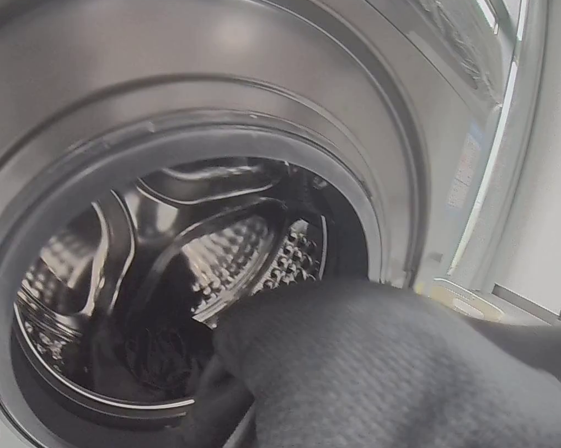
Depth reading at point 77,23?
8 cm
How do point 162,59 and point 113,405 compare, which is closer to the camera?
point 162,59
Any idea how far point 113,405 is from point 543,106?
259 cm
i need the depth for point 361,239
24 cm
